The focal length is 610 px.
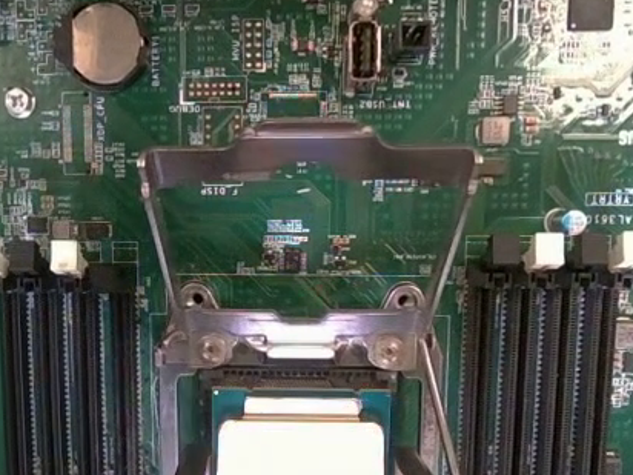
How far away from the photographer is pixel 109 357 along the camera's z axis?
15.6cm

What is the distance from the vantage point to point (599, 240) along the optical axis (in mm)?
146

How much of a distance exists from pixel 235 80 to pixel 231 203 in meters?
0.031

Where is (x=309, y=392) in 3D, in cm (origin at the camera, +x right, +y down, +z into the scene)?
(-0.2, 3.9, 15.2)

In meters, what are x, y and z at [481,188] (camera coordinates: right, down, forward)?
(0.042, -0.012, 0.162)

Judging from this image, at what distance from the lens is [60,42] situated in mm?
151

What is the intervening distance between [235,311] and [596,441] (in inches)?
3.99

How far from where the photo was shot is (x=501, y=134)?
0.161 m

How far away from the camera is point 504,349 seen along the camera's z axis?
16.1cm

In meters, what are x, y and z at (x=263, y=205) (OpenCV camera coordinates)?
(-0.014, -0.008, 0.160)

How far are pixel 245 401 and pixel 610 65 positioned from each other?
12.4 cm

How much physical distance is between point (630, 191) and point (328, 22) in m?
0.088

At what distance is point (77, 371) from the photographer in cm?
15.4

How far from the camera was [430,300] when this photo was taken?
161 mm

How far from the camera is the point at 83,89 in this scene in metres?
0.156

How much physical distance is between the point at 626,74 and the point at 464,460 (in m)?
0.107

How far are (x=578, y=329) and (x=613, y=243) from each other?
24 millimetres

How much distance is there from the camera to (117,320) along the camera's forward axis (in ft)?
0.509
